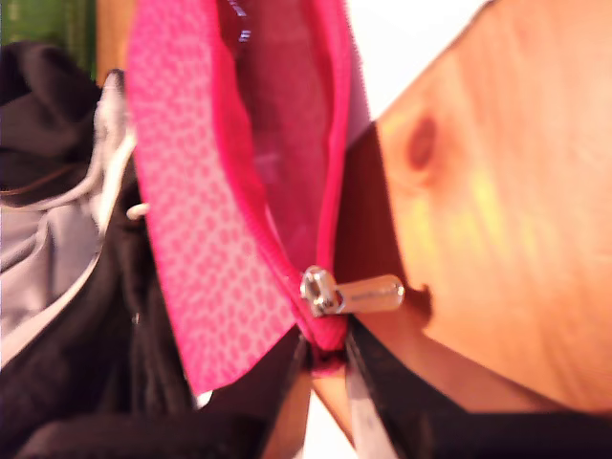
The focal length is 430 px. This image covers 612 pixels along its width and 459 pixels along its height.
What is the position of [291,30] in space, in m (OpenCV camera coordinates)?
(-0.008, -0.073, 0.156)

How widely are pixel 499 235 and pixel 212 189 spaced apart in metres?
0.102

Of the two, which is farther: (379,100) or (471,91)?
(379,100)

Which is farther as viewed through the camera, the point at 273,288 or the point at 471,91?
the point at 273,288

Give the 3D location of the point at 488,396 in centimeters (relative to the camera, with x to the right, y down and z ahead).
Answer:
(4.8, 4.5, 12.0)

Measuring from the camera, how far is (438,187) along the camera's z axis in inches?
5.12

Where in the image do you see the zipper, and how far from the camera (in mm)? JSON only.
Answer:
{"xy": [287, 259], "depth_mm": 126}

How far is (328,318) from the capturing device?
0.371 feet

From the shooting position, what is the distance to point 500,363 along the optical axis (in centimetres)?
11.7

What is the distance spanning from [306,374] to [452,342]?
46 millimetres

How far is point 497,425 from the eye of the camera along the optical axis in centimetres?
5.5

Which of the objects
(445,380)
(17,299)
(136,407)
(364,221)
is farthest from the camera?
(17,299)

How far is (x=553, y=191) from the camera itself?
105 mm

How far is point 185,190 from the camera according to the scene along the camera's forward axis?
0.179 metres

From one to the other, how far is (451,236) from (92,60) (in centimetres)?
42.6

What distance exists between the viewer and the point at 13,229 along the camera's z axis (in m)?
0.344

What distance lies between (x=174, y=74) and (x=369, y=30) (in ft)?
0.267

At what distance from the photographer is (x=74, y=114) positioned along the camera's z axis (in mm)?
328
